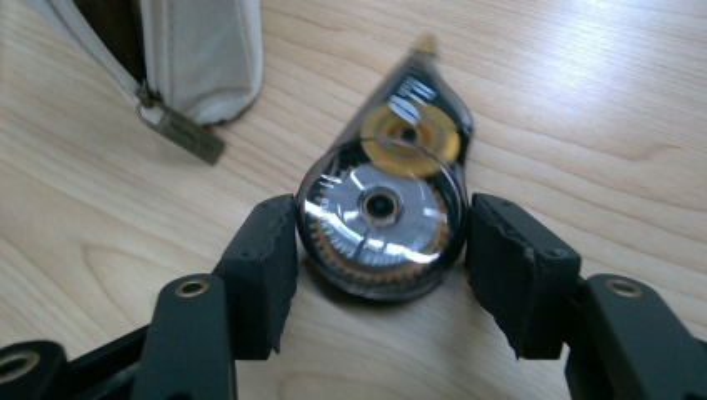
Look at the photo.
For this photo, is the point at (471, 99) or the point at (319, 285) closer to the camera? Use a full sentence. Of the point at (319, 285) and the point at (471, 99), the one nearer the lens is the point at (319, 285).
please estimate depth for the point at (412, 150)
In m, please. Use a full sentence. From where the picture was taken, the point at (412, 150) is about 0.092 metres away.
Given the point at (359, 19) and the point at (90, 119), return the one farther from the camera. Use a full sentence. Of the two, the point at (359, 19) and the point at (90, 119), the farther is the point at (359, 19).
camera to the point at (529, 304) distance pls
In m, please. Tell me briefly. The depth of the point at (529, 304) is 0.067 metres.
